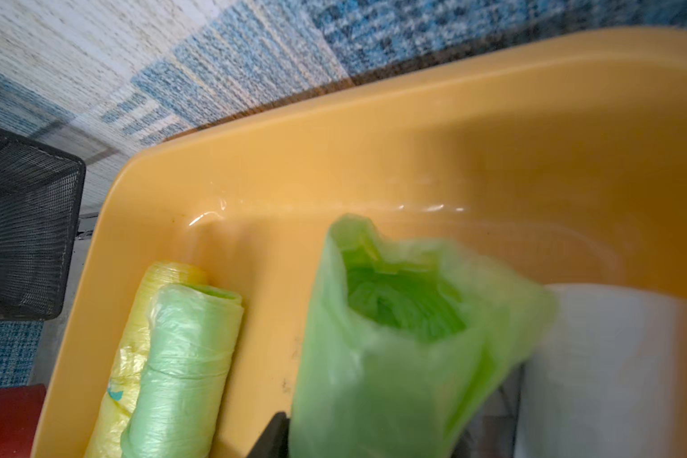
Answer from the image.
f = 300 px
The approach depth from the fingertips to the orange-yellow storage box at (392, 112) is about 6 cm.
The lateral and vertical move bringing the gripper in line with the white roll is 7 cm to the right and 2 cm up.
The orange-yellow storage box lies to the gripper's right.
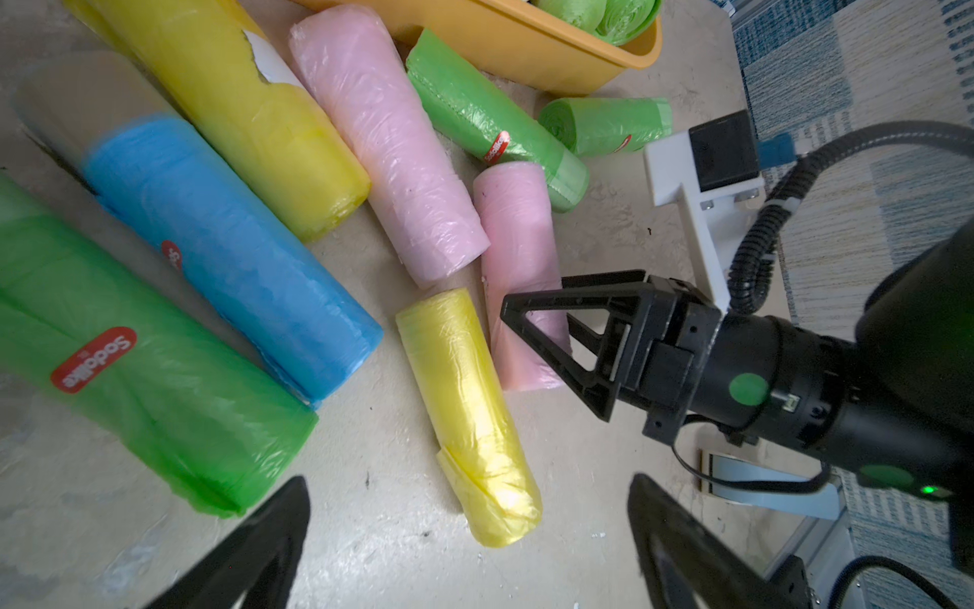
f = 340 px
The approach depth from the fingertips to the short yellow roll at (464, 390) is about 8 cm.
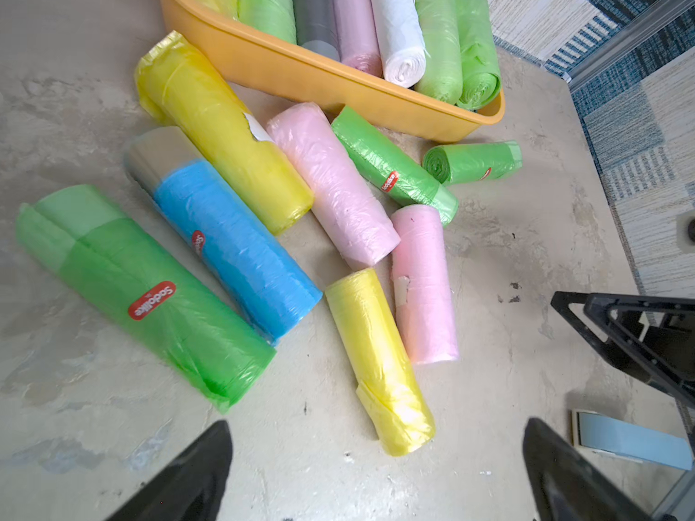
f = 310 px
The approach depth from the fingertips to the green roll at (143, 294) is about 8 cm.
